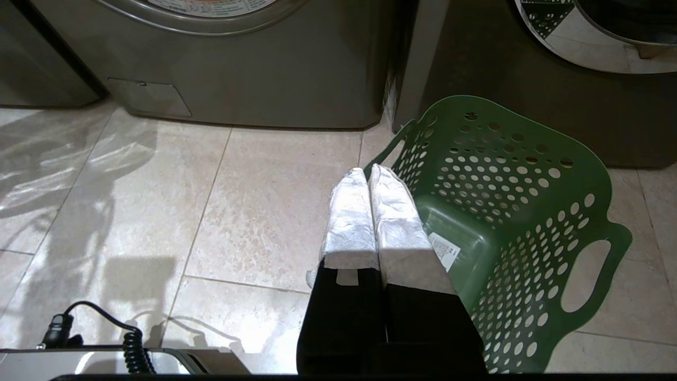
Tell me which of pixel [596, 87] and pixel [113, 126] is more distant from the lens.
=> pixel [113, 126]
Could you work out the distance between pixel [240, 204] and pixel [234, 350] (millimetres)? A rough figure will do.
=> 310mm
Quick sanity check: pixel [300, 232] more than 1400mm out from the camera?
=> nope
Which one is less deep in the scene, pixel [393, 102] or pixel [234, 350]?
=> pixel [234, 350]
